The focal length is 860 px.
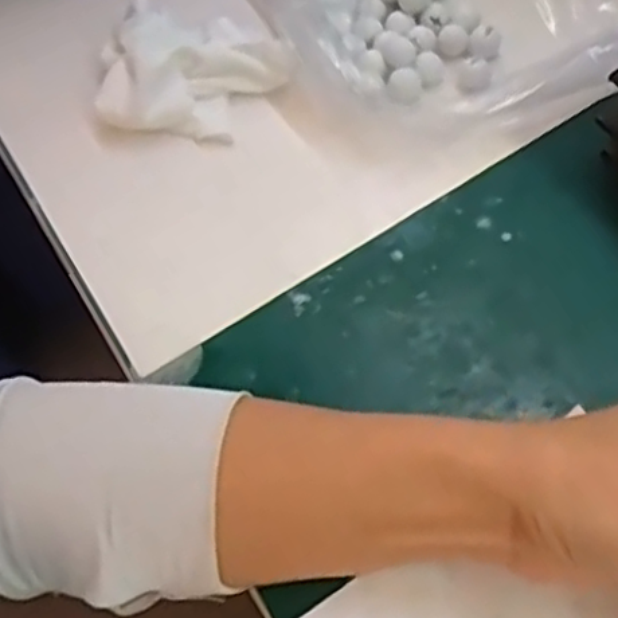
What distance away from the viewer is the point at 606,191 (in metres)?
0.389

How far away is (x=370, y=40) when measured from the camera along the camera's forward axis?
437 mm

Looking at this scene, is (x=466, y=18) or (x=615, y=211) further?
(x=466, y=18)

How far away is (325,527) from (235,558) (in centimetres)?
3.4

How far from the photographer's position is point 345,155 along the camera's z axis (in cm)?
44.6

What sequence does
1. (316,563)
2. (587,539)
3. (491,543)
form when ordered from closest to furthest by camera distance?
(587,539) → (491,543) → (316,563)

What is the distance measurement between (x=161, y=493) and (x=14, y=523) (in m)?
0.048

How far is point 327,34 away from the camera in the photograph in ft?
1.391

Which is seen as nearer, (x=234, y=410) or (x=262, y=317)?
(x=234, y=410)

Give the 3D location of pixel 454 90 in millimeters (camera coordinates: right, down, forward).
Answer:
(75, -113, 430)

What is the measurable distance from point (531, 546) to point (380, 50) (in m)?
0.269

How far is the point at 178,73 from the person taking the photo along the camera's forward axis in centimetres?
42.8

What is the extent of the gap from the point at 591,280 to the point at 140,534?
21.3 cm

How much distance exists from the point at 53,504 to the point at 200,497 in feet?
0.153

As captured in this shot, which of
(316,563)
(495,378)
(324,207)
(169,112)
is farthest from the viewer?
(324,207)

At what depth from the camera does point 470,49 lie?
1.421ft

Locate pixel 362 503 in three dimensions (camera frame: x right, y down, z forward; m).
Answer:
(0.017, 0.060, 0.273)

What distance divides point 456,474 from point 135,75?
10.52 inches

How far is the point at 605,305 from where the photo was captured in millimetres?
365

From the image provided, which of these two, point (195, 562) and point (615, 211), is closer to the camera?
point (195, 562)

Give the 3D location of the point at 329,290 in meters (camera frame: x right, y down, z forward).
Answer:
(0.010, -0.008, 0.376)

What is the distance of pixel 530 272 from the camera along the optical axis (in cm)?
37.1

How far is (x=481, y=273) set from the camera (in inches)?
14.57
